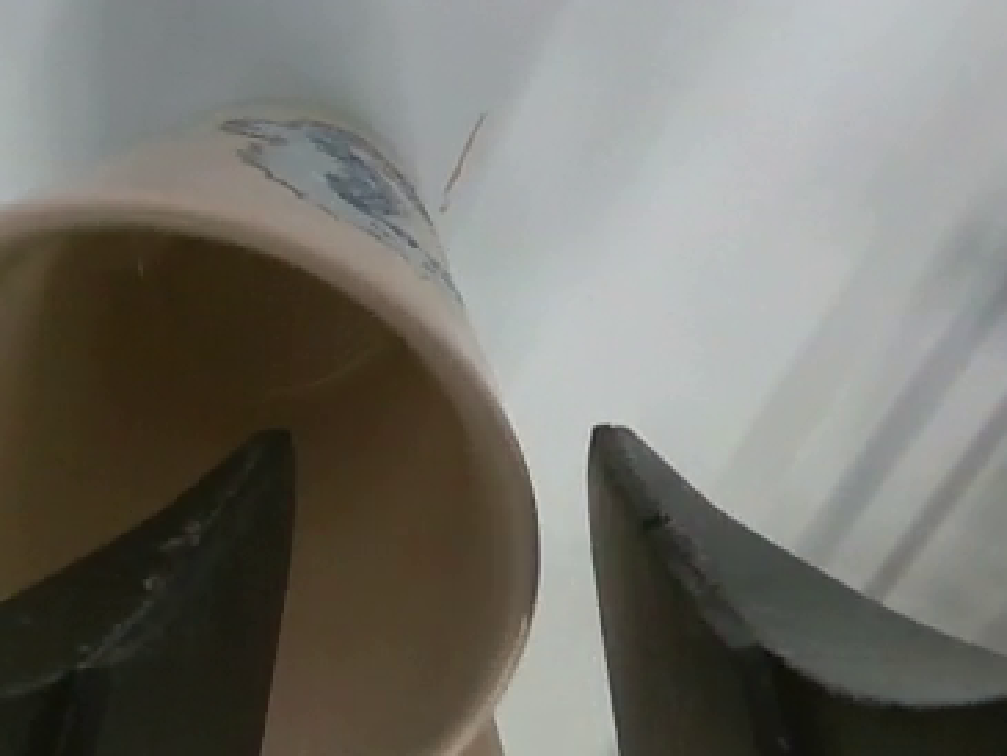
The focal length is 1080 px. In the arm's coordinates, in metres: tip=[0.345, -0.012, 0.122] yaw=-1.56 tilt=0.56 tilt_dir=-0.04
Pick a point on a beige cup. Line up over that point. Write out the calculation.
Beige cup: at (20, 390)
Where the gripper would land: (429, 244)
Error right in the image: about -0.069 m
Error up in the image: about -0.002 m
Image right, in the arm's axes = (cos(yaw), sin(yaw)) = (cos(-1.56), sin(-1.56)) = (0.011, -1.000)
Image up, in the arm's axes = (-sin(yaw), cos(yaw)) = (1.000, 0.011)
Move = error right * image right + error up * image up = -0.069 * (0.011, -1.000) + (-0.002) * (1.000, 0.011) = (-0.003, 0.069) m
New position = tip + move = (0.345, -0.012) + (-0.003, 0.069) = (0.342, 0.057) m
Distance to move = sqrt((-0.003)^2 + 0.069^2) = 0.069 m
Lined up already (within 0.02 m)? 0.069 >= 0.02, so no
